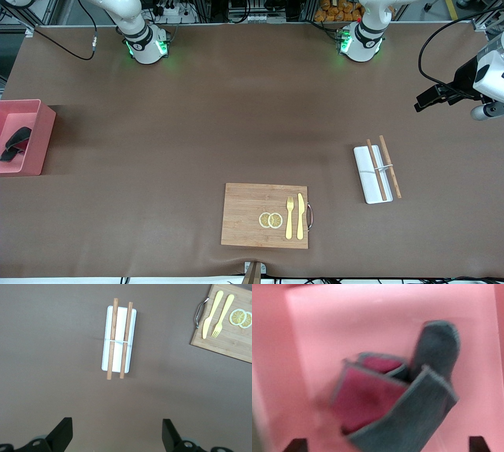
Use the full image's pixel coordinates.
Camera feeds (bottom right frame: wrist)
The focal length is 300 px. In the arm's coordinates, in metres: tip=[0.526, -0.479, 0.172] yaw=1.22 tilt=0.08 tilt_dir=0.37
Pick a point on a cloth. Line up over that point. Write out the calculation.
Cloth: pixel (415, 415)
Spot straight below the gripper: (389, 363)
Error right in the picture ≈ 0.025 m
Error up in the picture ≈ -0.042 m
Picture right, in the arm's axes = (cos(yaw), sin(yaw)) = (cos(1.22), sin(1.22)) = (0.344, 0.939)
Picture up, in the arm's axes = (-sin(yaw), cos(yaw)) = (-0.939, 0.344)
Move = error right × picture right + error up × picture up = 0.025 × (0.344, 0.939) + (-0.042) × (-0.939, 0.344) = (0.048, 0.009) m
New position = tip + move = (0.526, -0.479) + (0.048, 0.009) = (0.574, -0.470) m
Distance to move = √(0.048² + 0.009²) = 0.049 m
Lined up already (within 0.02 m)? 0.049 ≥ 0.02, so no
